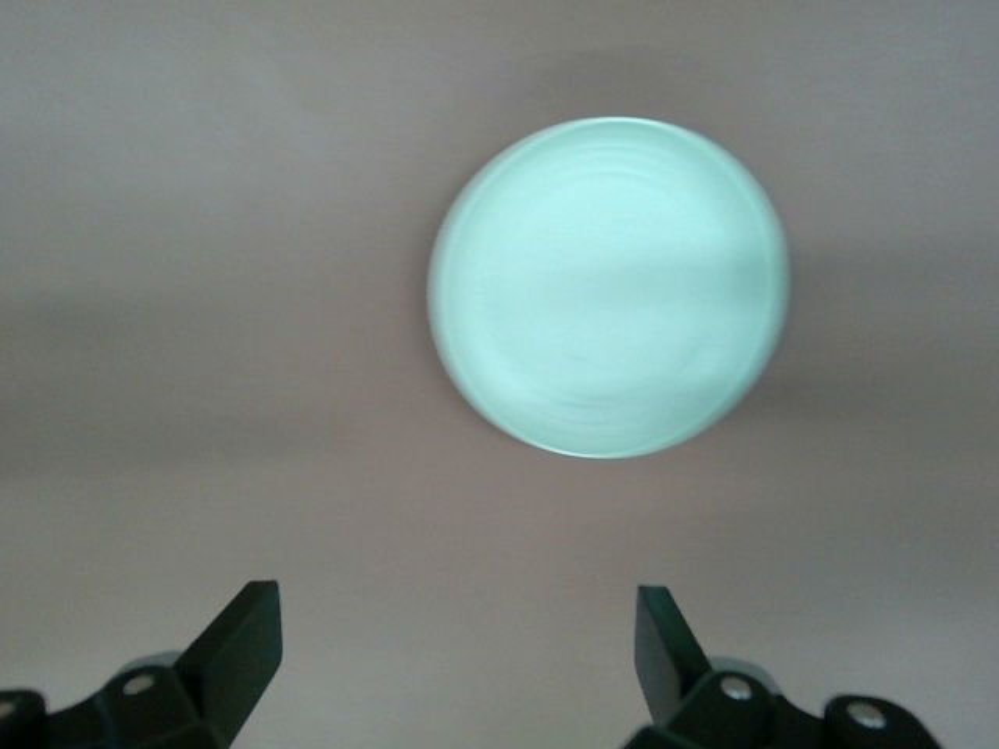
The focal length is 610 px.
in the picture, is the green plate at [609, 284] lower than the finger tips no
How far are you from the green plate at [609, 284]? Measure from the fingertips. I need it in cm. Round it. 29
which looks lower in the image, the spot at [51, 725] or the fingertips the spot at [51, 725]
